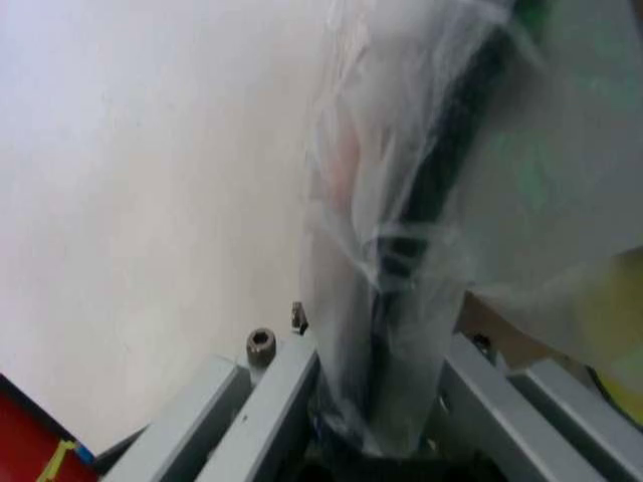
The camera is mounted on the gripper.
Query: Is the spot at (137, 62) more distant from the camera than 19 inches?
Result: no
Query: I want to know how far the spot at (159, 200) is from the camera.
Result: around 17.4 inches
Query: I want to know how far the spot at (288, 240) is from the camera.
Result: around 19.5 inches
